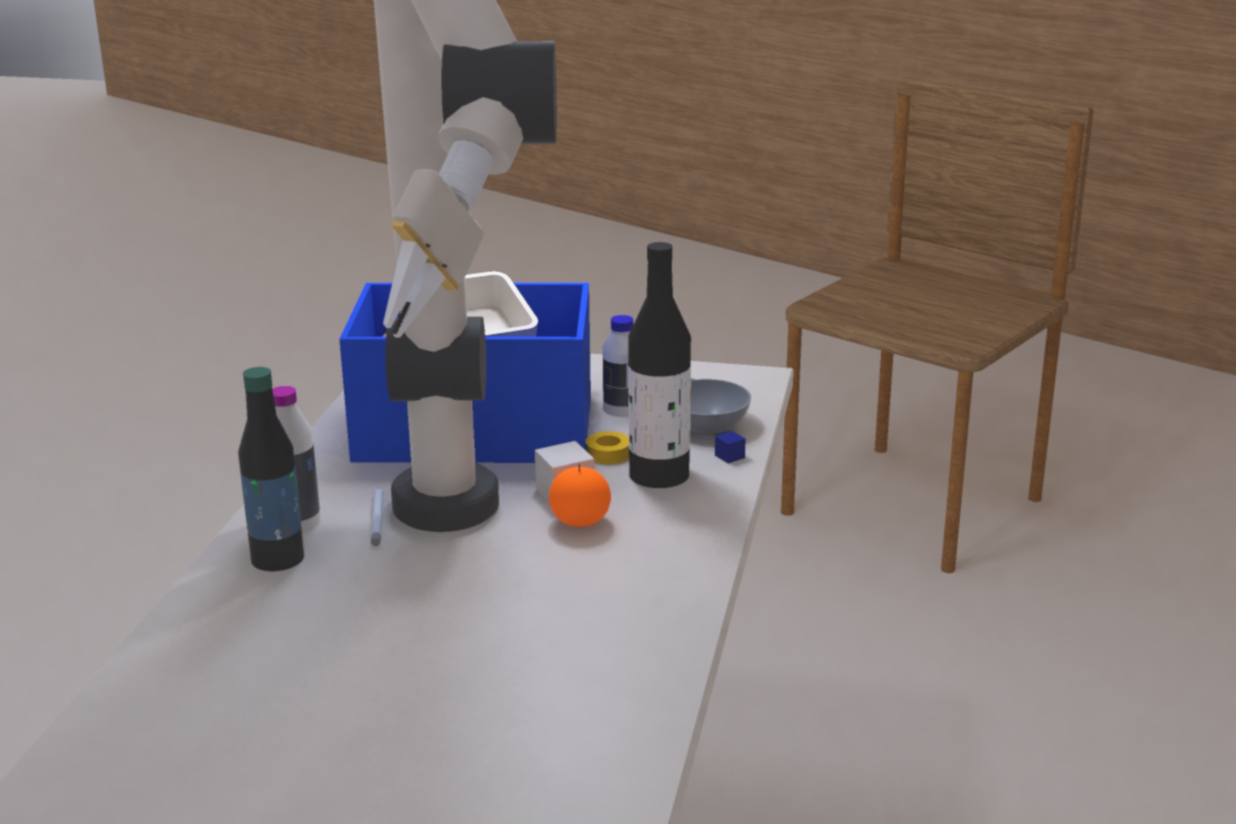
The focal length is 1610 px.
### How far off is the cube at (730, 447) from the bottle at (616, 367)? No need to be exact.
0.2 m

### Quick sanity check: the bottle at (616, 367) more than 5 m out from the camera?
no

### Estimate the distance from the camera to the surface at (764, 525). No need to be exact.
3.3 m

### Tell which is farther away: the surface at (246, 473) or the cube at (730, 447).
the cube at (730, 447)

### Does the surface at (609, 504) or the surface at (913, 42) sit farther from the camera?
the surface at (913, 42)

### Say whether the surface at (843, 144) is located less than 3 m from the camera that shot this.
no

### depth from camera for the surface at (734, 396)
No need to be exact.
2.2 m

